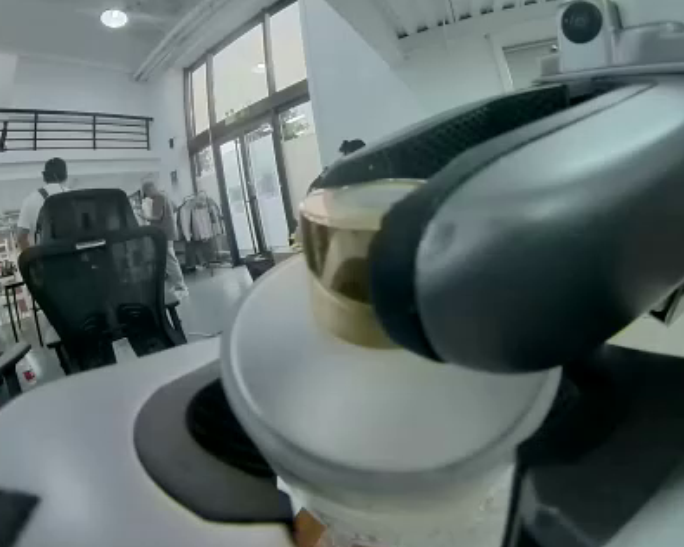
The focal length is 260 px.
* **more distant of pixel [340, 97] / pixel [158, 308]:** pixel [340, 97]
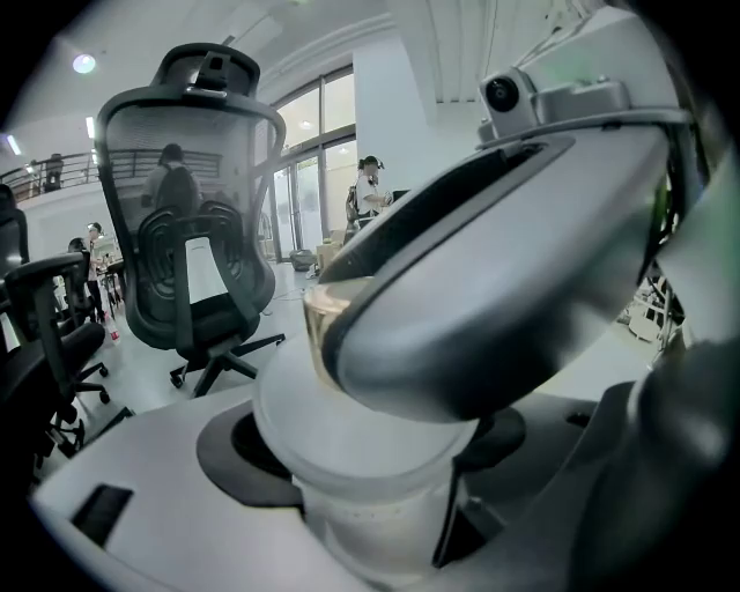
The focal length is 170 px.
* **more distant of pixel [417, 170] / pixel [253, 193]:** pixel [417, 170]
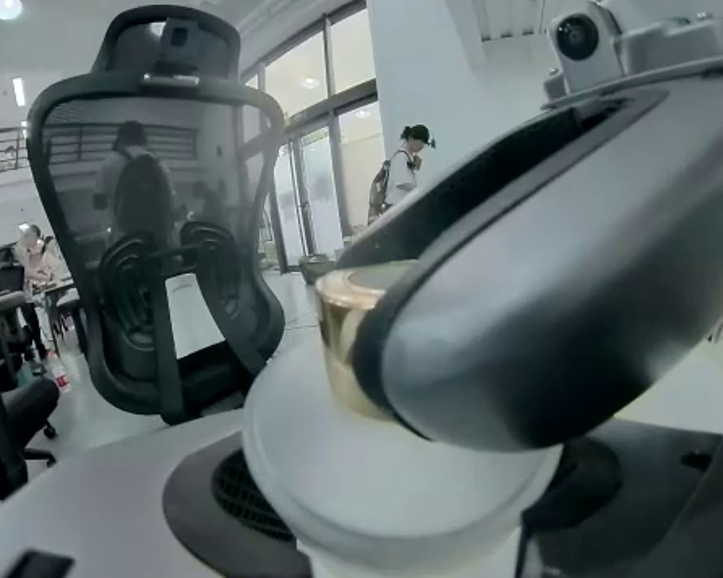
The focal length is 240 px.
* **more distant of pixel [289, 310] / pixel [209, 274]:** pixel [289, 310]
